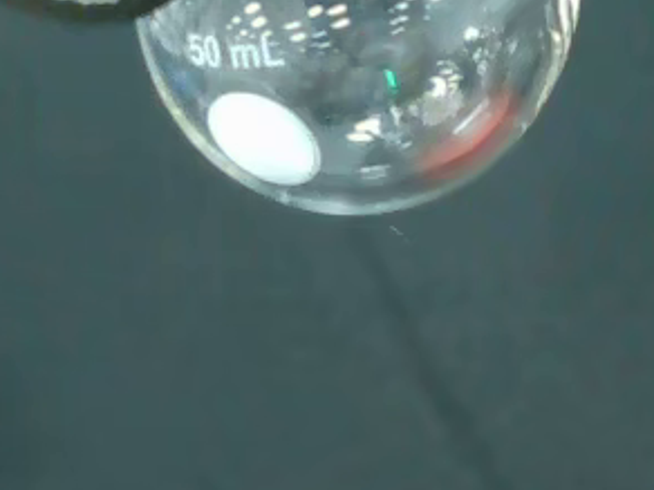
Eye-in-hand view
viewer distance to pixel column 538, row 385	12.8 in
pixel column 70, row 142 observed depth	16.8 in
pixel column 63, row 323 depth estimate	14.5 in
pixel column 151, row 352 distance from viewpoint	14.0 in
shallower of pixel column 628, row 43 and pixel column 500, row 470	pixel column 500, row 470
pixel column 142, row 287 distance to camera	14.7 in
